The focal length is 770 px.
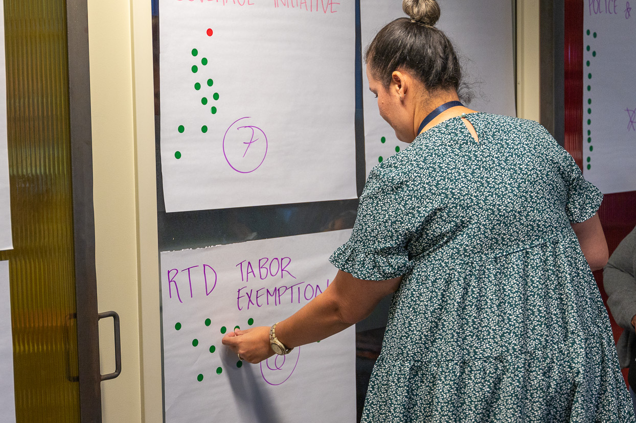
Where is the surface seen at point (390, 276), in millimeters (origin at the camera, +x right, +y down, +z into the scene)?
(127, 115, 1382)

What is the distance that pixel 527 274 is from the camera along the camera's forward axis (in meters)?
1.38

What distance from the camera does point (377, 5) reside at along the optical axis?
73.4 inches

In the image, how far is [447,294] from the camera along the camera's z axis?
1362mm

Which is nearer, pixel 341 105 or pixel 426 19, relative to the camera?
pixel 426 19

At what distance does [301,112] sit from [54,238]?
0.62m

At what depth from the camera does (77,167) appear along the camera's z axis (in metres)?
1.45

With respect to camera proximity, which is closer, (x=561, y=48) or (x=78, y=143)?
(x=78, y=143)

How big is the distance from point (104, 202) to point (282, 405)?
2.11ft

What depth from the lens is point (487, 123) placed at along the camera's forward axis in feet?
4.68

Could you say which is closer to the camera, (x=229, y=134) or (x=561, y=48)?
(x=229, y=134)

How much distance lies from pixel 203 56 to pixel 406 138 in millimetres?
454

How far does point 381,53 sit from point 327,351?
0.75 meters

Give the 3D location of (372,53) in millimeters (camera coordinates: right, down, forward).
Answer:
(106, -307, 1503)

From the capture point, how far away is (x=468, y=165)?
4.46 ft

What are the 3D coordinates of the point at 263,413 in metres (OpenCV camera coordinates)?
(-0.13, 0.46, 1.77)

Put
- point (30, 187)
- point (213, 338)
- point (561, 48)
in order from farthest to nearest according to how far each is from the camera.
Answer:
point (561, 48)
point (213, 338)
point (30, 187)

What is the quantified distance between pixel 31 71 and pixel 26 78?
0.02 meters

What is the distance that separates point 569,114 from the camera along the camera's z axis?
2239 mm

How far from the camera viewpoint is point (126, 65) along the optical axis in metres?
1.51

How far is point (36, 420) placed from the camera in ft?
4.78

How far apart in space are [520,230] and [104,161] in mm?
790

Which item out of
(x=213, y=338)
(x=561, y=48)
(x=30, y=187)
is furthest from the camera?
(x=561, y=48)
